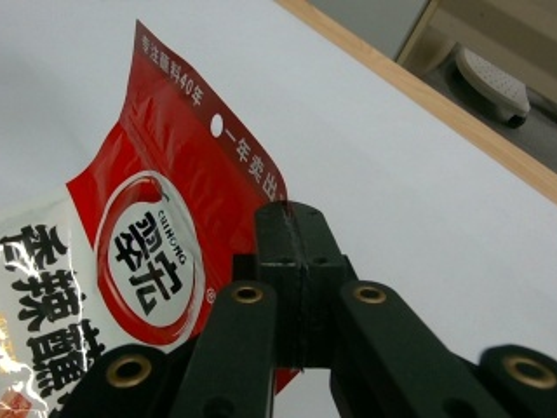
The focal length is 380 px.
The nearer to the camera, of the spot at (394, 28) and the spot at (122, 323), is the spot at (122, 323).
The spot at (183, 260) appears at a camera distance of 0.168 metres.
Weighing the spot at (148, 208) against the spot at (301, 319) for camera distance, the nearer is the spot at (301, 319).
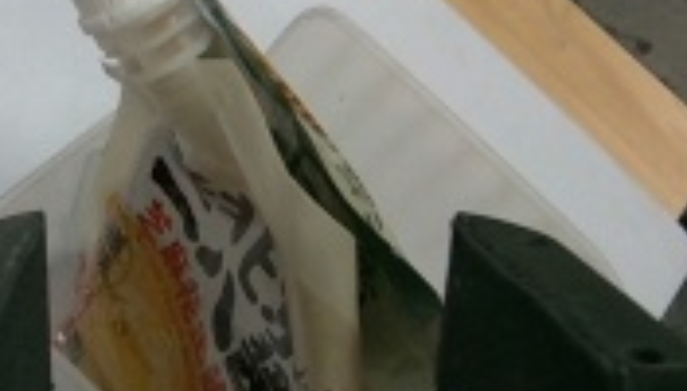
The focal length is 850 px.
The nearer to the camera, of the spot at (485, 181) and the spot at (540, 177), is the spot at (485, 181).
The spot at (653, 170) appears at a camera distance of 0.439 metres.
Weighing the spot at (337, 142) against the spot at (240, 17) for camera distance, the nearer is the spot at (337, 142).
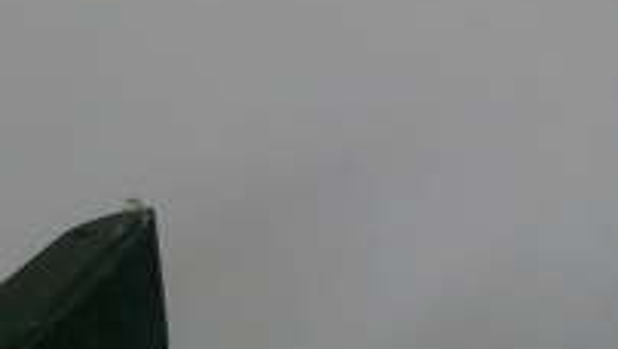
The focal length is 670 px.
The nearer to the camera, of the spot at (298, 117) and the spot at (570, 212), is the spot at (570, 212).
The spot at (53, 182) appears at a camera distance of 0.216 metres.
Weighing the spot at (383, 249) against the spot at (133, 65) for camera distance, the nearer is the spot at (383, 249).
